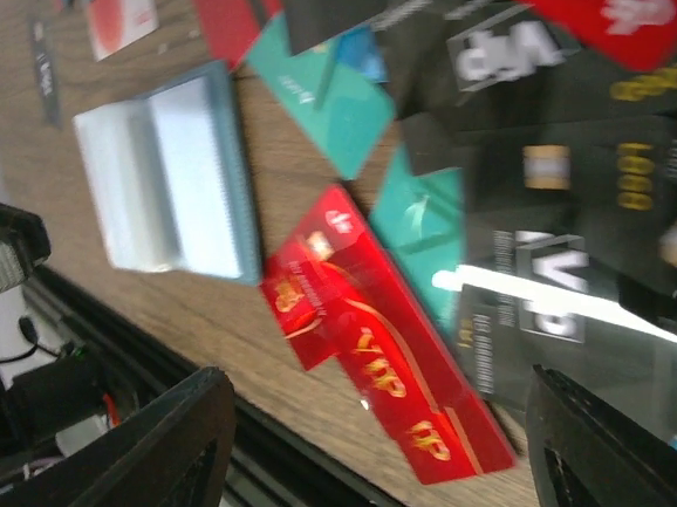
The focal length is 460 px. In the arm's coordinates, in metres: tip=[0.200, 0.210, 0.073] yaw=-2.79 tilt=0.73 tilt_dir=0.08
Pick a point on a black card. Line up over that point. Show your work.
Black card: pixel (48, 87)
Going straight down, the gripper lands at: (504, 309)
Gap right in the picture ~ -0.398 m
Gap up in the picture ~ 0.077 m
Picture right, in the arm's axes = (cos(yaw), sin(yaw)) = (cos(-2.79), sin(-2.79)) = (-0.939, -0.344)
Picture up, in the arm's axes = (-sin(yaw), cos(yaw)) = (0.344, -0.939)
Move = gap right * picture right + gap up * picture up = -0.398 * (-0.939, -0.344) + 0.077 * (0.344, -0.939) = (0.400, 0.065) m
Target = tip + move = (0.200, 0.210) + (0.400, 0.065) = (0.600, 0.275) m
Distance to move = sqrt(0.400**2 + 0.065**2) = 0.405 m
Lined up before the move (within 0.02 m)? 0.405 >= 0.02, so no
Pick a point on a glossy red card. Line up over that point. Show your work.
Glossy red card: pixel (334, 265)
Going straight down, the gripper lands at: (504, 309)
Gap right in the picture ~ -0.073 m
Gap up in the picture ~ -0.003 m
Picture right, in the arm's axes = (cos(yaw), sin(yaw)) = (cos(-2.79), sin(-2.79)) = (-0.939, -0.344)
Picture up, in the arm's axes = (-sin(yaw), cos(yaw)) = (0.344, -0.939)
Move = gap right * picture right + gap up * picture up = -0.073 * (-0.939, -0.344) + (-0.003) * (0.344, -0.939) = (0.068, 0.028) m
Target = tip + move = (0.200, 0.210) + (0.068, 0.028) = (0.268, 0.238) m
Distance to move = sqrt(0.068**2 + 0.028**2) = 0.074 m
Lined up before the move (within 0.02 m)? 0.074 >= 0.02, so no
